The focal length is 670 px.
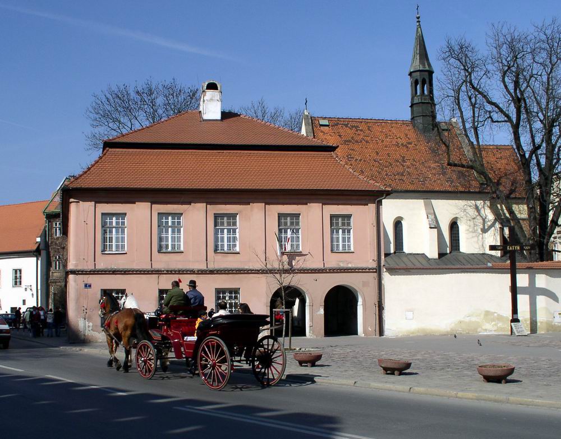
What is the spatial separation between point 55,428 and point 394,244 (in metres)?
31.1

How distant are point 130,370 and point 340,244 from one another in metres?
16.1

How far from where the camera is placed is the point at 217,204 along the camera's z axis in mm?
30250

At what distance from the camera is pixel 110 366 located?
56.8 ft

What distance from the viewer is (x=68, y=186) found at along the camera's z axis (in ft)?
94.5

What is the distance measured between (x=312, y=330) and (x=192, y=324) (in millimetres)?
16473

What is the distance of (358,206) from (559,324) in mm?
10434

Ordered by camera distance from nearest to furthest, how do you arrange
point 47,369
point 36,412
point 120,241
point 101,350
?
point 36,412 → point 47,369 → point 101,350 → point 120,241

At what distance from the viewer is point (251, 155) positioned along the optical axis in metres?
32.2

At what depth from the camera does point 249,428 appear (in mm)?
9031

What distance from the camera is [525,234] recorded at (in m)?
38.1

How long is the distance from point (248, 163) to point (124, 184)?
590 cm

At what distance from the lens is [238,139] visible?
32.8 metres

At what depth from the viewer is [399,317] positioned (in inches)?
1209

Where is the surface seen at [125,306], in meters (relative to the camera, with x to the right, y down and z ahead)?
(-3.81, 2.14, 16.44)

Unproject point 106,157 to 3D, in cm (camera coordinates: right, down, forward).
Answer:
(-800, -283, 3064)

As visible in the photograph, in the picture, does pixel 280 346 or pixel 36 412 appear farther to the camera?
pixel 280 346

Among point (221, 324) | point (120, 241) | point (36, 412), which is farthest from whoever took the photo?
point (120, 241)

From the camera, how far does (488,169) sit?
4259 centimetres

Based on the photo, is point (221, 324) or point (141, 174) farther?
point (141, 174)

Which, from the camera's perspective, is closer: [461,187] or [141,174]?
[141,174]

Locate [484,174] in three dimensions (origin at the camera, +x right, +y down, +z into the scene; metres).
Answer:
(11.37, -2.50, 37.09)

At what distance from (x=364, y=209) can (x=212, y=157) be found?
7.58 metres
